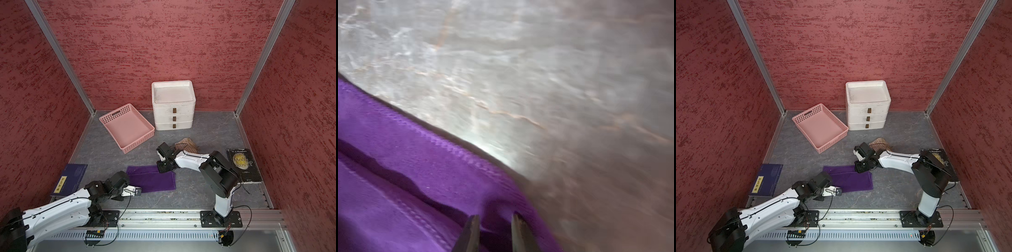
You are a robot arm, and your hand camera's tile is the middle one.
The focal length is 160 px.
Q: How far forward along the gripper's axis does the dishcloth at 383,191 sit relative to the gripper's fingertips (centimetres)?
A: approx. 2.8 centimetres
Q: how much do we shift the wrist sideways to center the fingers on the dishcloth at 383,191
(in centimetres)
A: 8.8 centimetres to the left
